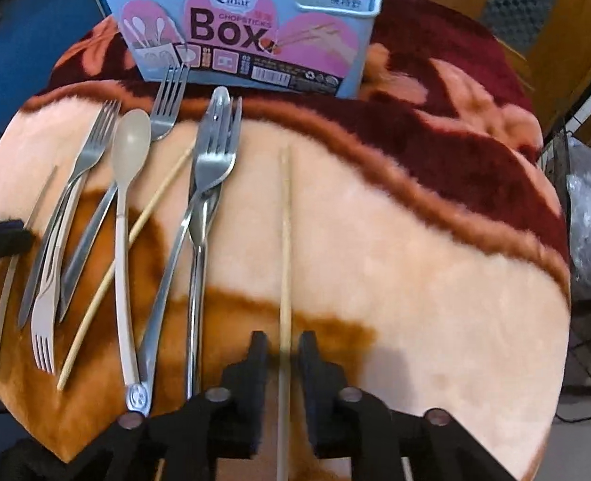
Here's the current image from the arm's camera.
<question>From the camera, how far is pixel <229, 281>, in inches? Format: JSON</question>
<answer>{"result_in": 5.3}</answer>
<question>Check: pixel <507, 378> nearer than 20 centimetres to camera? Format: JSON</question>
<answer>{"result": true}</answer>
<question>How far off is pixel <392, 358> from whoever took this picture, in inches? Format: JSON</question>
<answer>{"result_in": 4.8}</answer>
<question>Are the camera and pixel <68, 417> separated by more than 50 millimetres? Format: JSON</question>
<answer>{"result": true}</answer>
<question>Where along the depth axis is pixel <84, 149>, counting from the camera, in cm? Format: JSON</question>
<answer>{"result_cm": 15.9}</answer>
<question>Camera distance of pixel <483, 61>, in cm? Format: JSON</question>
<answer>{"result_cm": 22.3}</answer>
